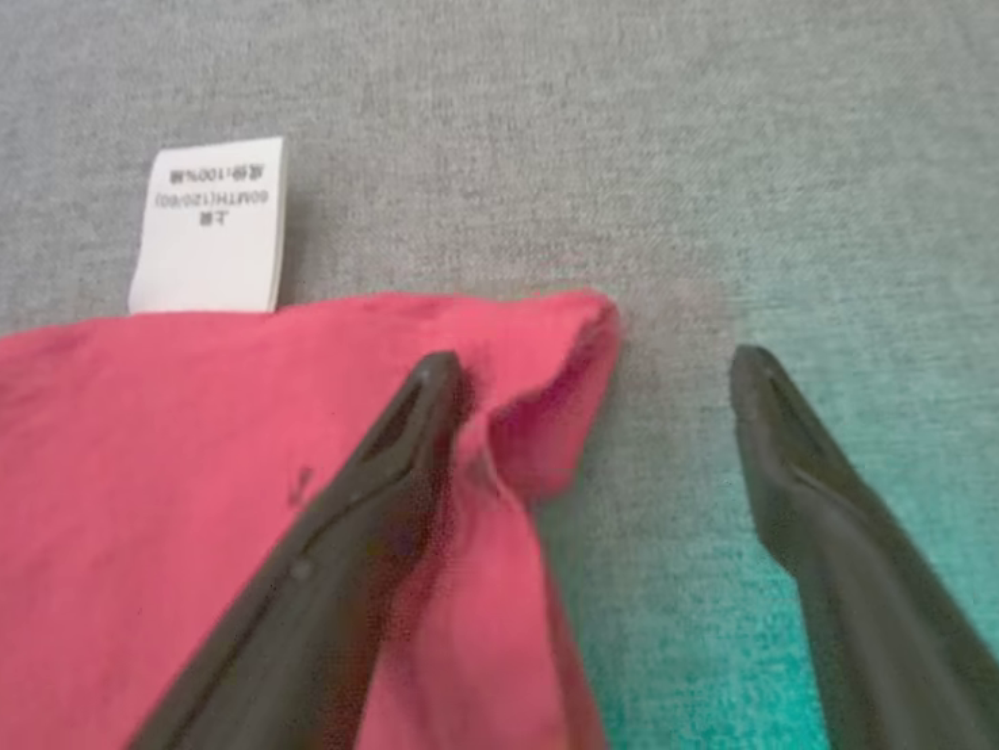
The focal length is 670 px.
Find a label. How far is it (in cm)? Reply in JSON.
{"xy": [213, 199], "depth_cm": 11.9}
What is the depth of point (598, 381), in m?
0.106
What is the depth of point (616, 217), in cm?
12.0
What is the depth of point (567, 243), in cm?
11.9
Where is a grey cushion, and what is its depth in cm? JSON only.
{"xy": [923, 71], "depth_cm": 12.7}
